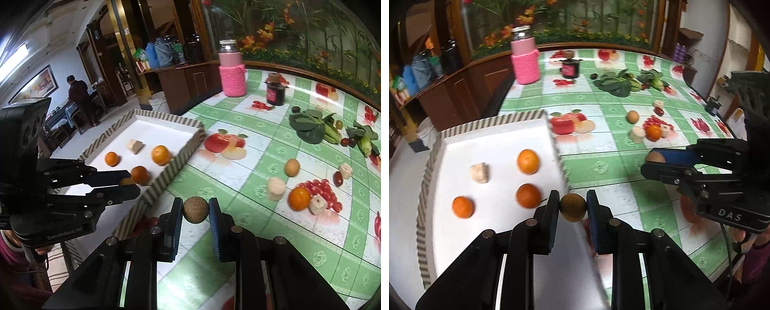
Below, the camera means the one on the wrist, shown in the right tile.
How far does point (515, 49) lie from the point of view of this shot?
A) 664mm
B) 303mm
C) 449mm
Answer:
B
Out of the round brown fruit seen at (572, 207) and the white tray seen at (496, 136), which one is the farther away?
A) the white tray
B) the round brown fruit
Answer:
A
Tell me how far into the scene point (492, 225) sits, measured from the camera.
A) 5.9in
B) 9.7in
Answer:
A
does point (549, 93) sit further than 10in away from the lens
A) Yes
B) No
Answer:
A
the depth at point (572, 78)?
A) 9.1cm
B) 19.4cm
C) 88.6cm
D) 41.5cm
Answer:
D
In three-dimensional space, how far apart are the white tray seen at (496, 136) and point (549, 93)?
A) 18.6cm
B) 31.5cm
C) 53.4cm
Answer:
A
